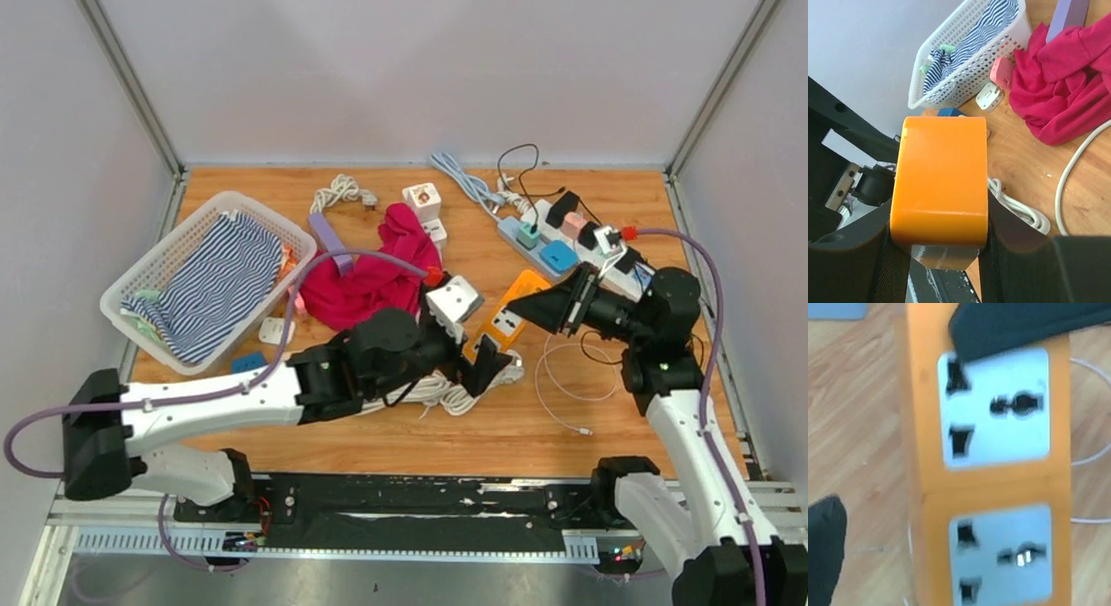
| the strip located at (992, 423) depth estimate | 162mm. |
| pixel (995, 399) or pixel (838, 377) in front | Pixel (995, 399). |
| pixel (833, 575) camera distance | 144mm. |
